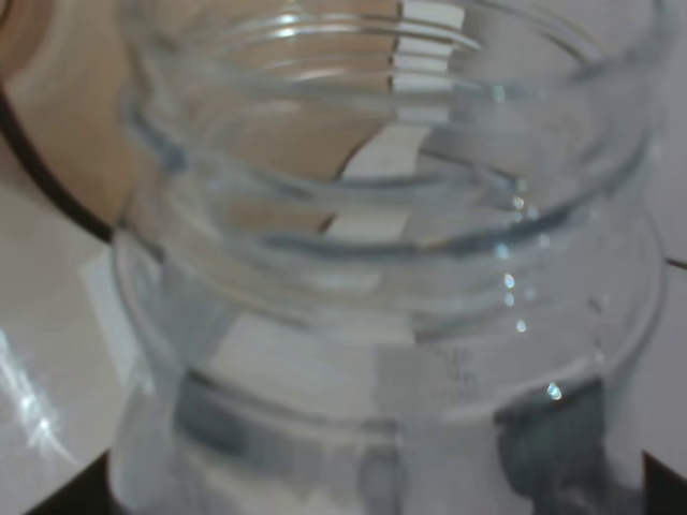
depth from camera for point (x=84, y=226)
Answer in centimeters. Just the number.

19.1

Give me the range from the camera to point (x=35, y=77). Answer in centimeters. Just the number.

16.8

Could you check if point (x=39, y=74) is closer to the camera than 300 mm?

Yes.

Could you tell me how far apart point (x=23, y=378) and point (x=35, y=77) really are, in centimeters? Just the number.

8.4

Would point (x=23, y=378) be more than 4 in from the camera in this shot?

Yes.

